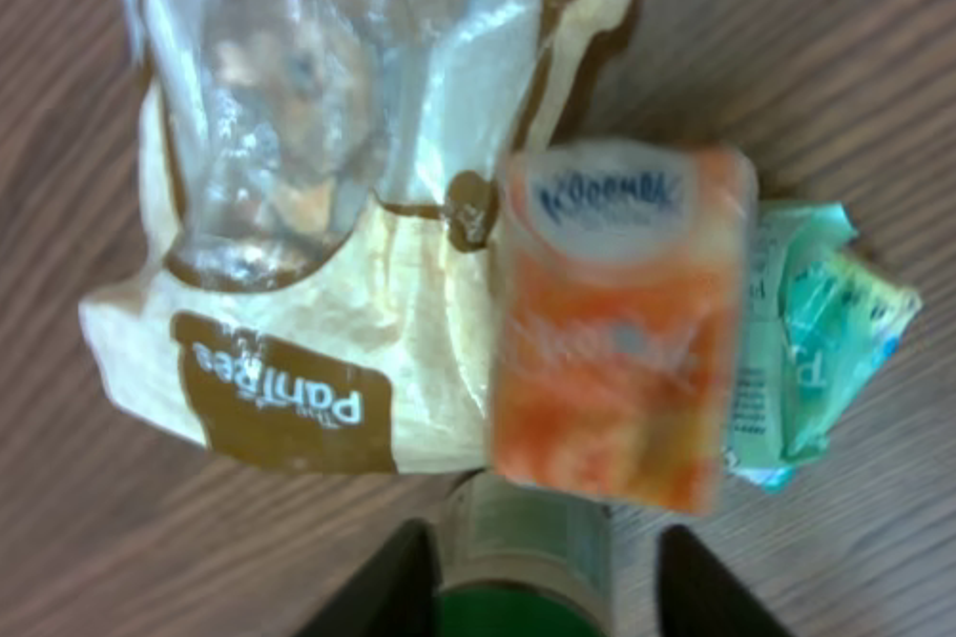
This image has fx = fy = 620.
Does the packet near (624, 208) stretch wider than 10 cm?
no
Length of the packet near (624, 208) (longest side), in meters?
0.082 m.
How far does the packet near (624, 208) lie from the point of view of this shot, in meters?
Somewhere near 0.132 m.
